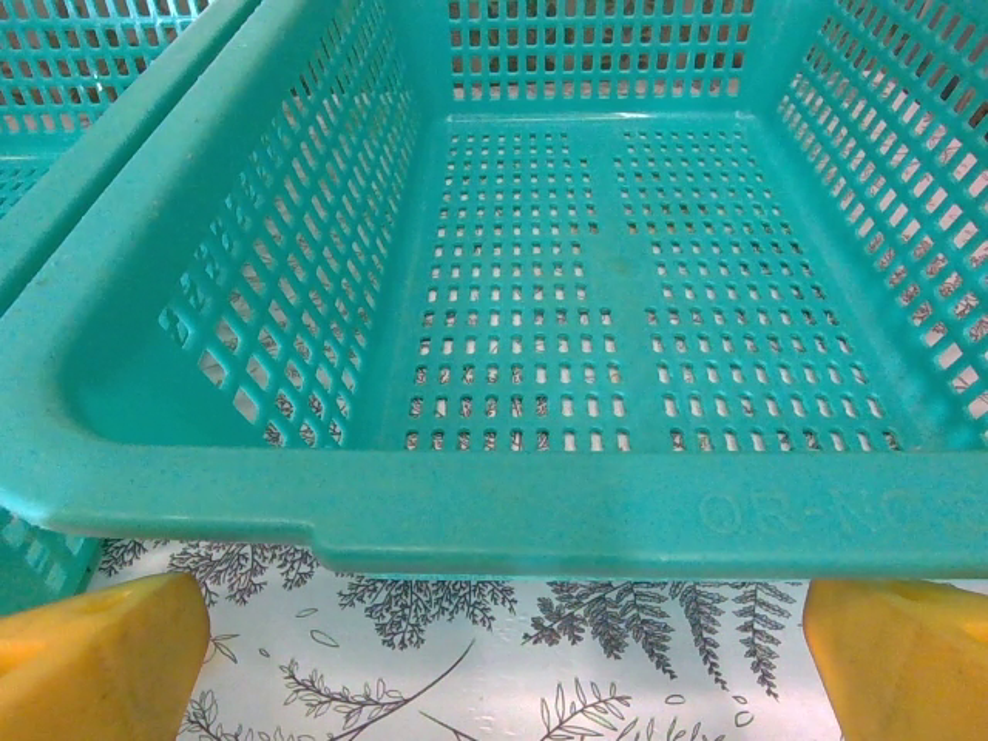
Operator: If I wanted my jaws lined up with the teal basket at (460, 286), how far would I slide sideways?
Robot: 1.6 cm left
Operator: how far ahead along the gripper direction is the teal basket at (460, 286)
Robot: 18.3 cm
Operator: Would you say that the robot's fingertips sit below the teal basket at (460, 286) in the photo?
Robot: yes
